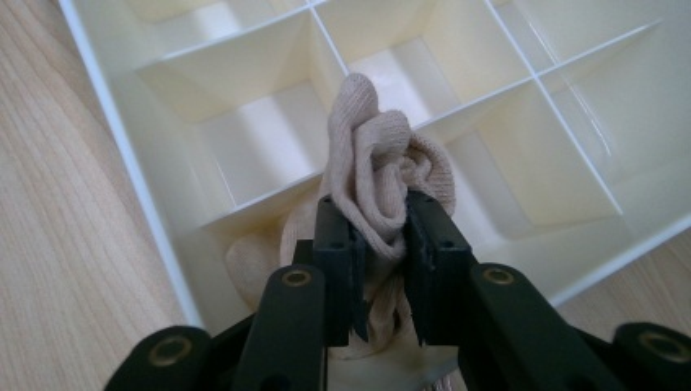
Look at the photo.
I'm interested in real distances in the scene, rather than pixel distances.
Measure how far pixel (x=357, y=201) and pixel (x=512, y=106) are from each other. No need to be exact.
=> 9 centimetres
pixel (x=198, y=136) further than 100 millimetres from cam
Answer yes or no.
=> Yes
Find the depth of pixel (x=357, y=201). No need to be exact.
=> 9 centimetres
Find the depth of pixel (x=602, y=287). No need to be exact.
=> 16 centimetres
